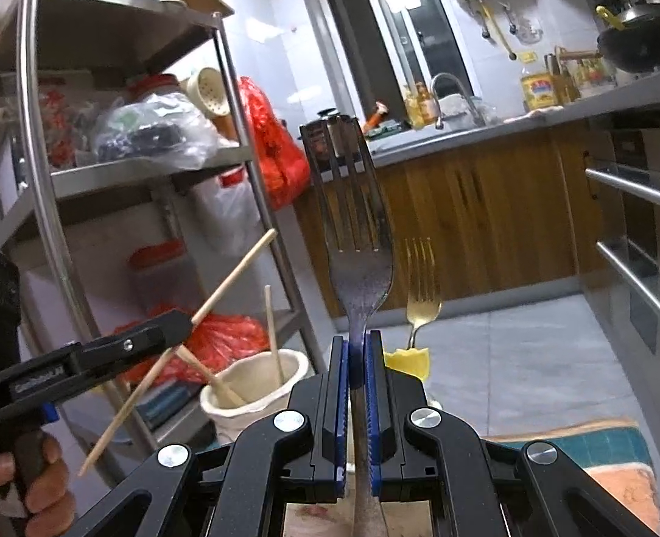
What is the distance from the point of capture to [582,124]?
83.2 cm

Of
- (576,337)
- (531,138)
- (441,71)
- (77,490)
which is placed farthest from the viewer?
(441,71)

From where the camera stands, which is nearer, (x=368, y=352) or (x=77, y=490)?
(x=368, y=352)

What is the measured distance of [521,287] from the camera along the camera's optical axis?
1.472 m

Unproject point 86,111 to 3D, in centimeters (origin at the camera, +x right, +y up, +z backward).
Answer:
(-52.1, 31.9, -61.8)

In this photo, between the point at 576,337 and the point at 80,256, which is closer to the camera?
the point at 80,256

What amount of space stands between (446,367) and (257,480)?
1350 mm

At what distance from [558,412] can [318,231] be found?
1274 mm

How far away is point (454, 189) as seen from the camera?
145.2cm

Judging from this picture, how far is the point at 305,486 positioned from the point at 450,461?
0.097 feet

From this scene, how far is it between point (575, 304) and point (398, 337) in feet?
2.624

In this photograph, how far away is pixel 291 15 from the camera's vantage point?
1.835 meters

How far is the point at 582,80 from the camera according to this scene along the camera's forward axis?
125.7 cm

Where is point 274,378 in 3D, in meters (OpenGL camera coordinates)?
(-0.044, -0.085, -0.279)

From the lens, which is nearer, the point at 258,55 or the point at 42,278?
the point at 42,278

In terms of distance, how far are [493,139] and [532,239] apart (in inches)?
17.46

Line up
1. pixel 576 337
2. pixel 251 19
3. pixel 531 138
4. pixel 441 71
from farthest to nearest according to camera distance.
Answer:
pixel 441 71
pixel 251 19
pixel 531 138
pixel 576 337

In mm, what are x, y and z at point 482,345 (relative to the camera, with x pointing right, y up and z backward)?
(579, -299, -1334)

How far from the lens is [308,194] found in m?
1.696

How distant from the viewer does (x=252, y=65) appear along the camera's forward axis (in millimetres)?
1637

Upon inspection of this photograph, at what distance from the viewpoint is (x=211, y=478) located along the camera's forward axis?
7.0cm

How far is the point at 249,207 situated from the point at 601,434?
1070 mm

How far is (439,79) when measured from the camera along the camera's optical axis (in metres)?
1.806
